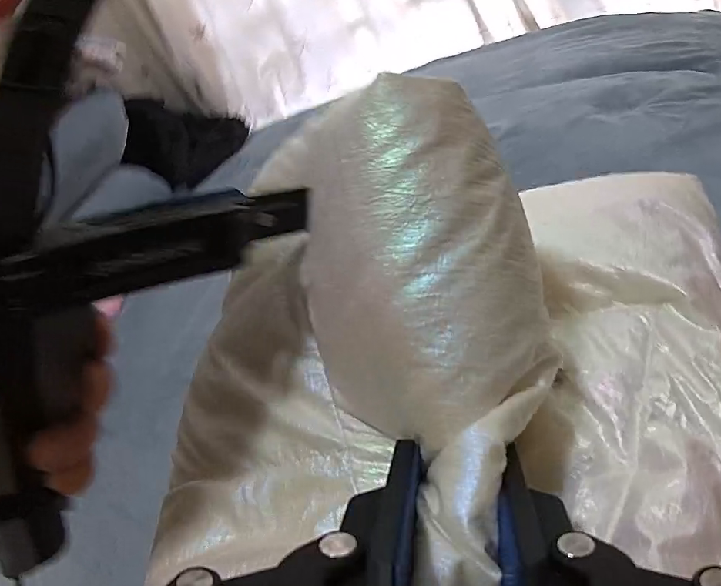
How far away from the viewer does the point at 645,356 sit (millimetres)? Number only.

135

Taking 700 mm as the threshold, is point 95,39 beyond it from the camera? Yes or no?

yes

Tell me the distance from the camera to point 605,46. Report lengths in millimetres. Number only.

689

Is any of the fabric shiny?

Yes, it is.

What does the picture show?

A black gripper pinches a shiny, pearly white piece of fabric lying on a grey-blue cloth surface, with a hand holding another black device at the left.

does point 354,46 sit closer to the lens than point 286,581 does
Yes or no?

no

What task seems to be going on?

Someone seems to be handling or folding a shiny white fabric item with hand-held grippers.

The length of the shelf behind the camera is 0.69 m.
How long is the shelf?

0.69 m

